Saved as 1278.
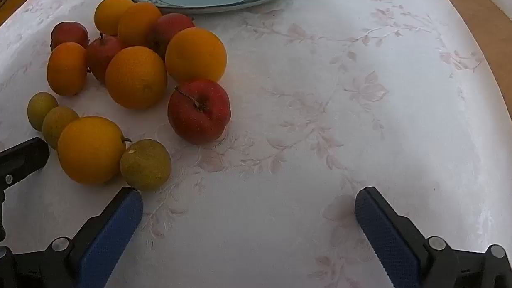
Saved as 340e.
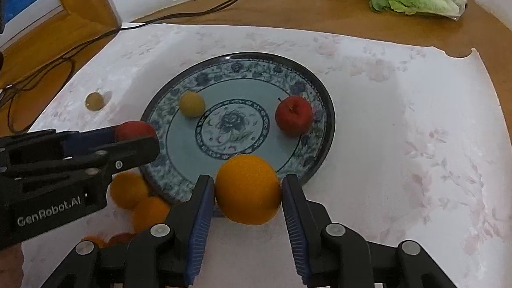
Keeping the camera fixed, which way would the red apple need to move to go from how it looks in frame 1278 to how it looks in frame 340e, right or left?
right

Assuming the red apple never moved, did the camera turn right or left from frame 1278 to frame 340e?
left

